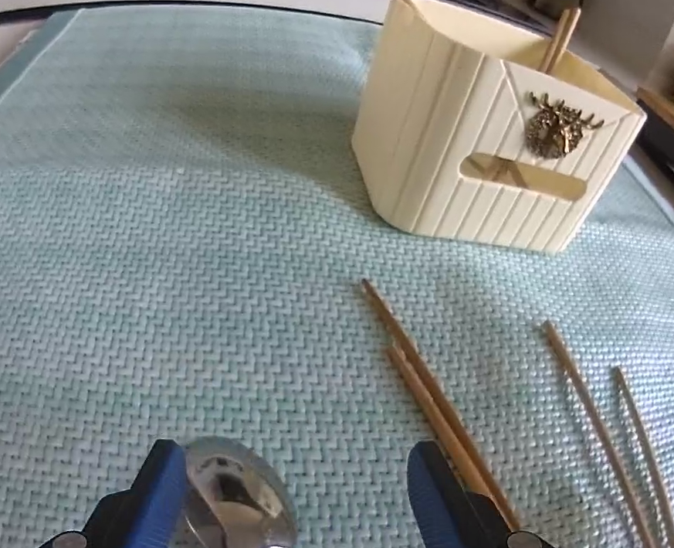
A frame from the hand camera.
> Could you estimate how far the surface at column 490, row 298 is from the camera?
Roughly 27.0 cm.
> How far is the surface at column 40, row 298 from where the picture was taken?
Roughly 20.1 cm.
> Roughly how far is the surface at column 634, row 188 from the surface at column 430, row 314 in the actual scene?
Roughly 40.9 cm.
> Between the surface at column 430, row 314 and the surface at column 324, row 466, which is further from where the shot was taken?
The surface at column 430, row 314.
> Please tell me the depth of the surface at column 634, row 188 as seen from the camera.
Roughly 49.0 cm.
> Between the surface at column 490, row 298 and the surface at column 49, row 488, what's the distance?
Roughly 24.5 cm.
